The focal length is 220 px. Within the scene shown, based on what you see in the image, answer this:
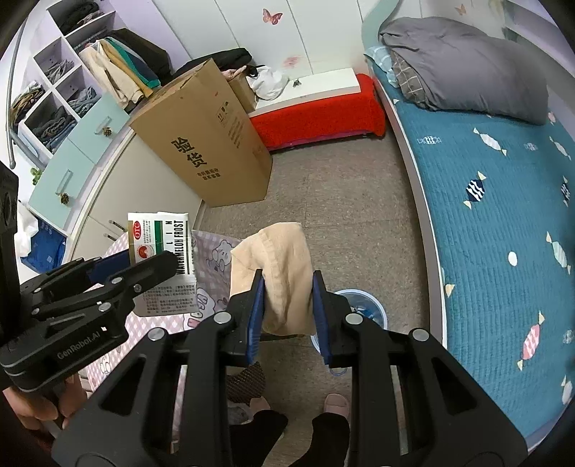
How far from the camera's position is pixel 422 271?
32.88 inches

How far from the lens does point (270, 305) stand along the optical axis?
109 mm

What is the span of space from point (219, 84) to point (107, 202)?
31.15 inches

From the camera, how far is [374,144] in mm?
1281

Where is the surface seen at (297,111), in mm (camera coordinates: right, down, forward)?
(40, -632, 1162)

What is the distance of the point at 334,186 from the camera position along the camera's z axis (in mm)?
1227

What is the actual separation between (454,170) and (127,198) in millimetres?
1390

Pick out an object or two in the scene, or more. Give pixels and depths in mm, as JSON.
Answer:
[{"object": "beige cloth", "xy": [276, 265], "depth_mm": 111}, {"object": "white medicine box", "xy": [162, 237], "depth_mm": 133}, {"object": "blue bin", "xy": [373, 311], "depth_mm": 687}, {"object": "checked table", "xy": [211, 251], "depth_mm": 569}]

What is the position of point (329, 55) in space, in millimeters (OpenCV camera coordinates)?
(250, -1068, 1123)

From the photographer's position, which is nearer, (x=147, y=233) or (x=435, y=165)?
(x=147, y=233)

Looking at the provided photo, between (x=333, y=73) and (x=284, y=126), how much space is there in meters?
0.497

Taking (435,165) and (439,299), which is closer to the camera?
(439,299)

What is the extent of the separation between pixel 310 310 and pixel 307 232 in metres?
1.028

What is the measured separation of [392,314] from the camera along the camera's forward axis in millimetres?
800

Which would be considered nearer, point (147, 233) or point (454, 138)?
point (147, 233)

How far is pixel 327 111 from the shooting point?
3.752 feet

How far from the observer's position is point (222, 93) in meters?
0.950

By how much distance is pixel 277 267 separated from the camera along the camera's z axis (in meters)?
0.111
